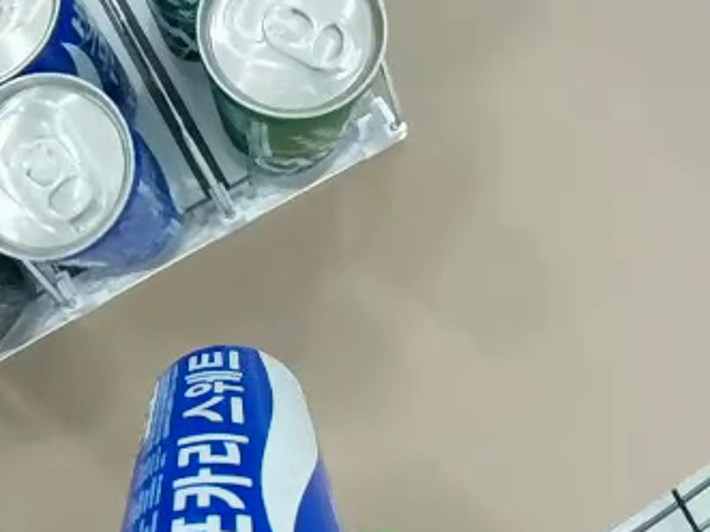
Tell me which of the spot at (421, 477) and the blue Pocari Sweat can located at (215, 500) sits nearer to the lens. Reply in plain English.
The blue Pocari Sweat can located at (215, 500) sits closer.
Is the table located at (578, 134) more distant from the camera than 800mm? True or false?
False
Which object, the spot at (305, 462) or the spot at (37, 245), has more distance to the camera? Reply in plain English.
The spot at (37, 245) lies farther out.
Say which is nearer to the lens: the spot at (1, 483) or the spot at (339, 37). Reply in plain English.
The spot at (339, 37) is closer to the camera.
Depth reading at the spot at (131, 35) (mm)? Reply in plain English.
I'd say 334mm.
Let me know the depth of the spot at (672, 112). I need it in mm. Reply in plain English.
Estimated at 371mm.
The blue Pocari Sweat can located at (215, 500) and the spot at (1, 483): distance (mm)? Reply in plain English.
Somewhere around 250mm.
